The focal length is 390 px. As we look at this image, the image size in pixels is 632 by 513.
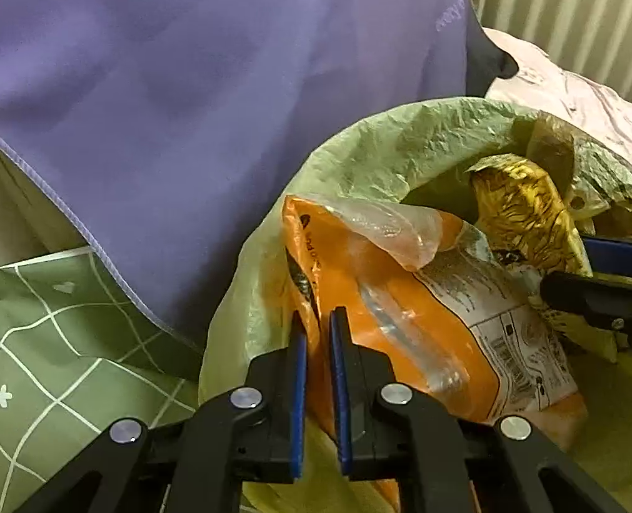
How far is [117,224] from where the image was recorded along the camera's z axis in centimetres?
17.1

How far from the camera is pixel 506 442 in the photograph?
0.063 m

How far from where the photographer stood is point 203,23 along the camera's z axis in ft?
0.516

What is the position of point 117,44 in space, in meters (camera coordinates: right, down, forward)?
(-0.090, -0.094, 0.138)

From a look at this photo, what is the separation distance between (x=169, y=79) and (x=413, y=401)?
0.165 meters

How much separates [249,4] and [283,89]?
52 mm

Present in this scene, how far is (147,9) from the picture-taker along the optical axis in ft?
0.460

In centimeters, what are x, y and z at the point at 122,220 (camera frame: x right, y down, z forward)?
(-9.4, -1.6, 17.1)

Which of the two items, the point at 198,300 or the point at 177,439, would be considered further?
the point at 198,300

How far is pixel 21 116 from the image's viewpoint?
0.417ft

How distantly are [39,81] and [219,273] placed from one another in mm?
134

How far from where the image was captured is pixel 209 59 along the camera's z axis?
0.537 ft

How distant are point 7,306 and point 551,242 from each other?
1.025 ft

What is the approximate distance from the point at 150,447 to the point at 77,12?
17.4cm

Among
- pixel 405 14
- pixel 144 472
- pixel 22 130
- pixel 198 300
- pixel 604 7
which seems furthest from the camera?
pixel 604 7

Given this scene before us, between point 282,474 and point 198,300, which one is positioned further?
point 198,300

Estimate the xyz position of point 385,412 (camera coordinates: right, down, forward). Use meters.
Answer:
(0.015, 0.033, 0.077)

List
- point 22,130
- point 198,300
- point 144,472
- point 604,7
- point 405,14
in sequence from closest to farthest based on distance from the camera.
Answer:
1. point 144,472
2. point 22,130
3. point 198,300
4. point 405,14
5. point 604,7

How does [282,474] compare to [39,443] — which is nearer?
[282,474]

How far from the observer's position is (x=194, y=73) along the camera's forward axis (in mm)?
162

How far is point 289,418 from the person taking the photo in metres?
0.078

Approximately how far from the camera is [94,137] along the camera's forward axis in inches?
5.91

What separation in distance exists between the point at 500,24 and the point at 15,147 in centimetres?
184.4
